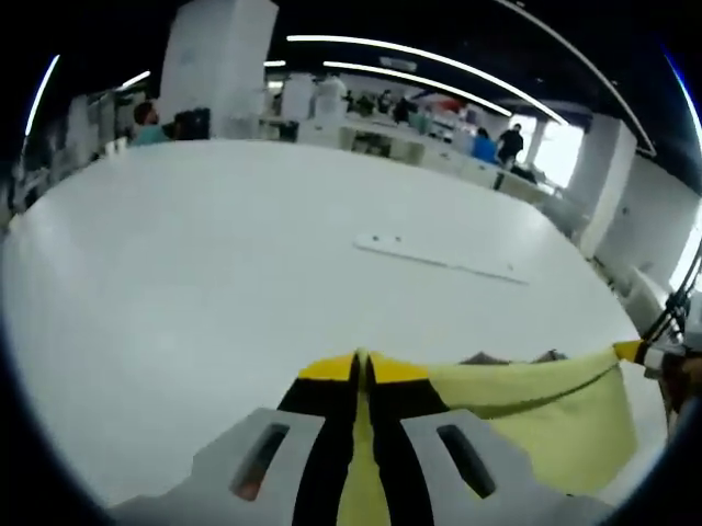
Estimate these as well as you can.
In this image, the depth of the white table seen at column 219, row 274 is roughly 21 centimeters.
A string stretched from the white table seen at column 219, row 274 to the template strip seen at column 439, row 258 would measure 27 centimeters.
From the viewpoint of this photo, the point at column 485, row 297 is 26 centimeters away.
Judging by eye, the point at column 218, row 270 is 22 centimeters from the camera.
The depth of the template strip seen at column 439, row 258 is 31 centimeters.
Along the camera's viewing axis, the point at column 441, row 123 is 507 centimeters out.
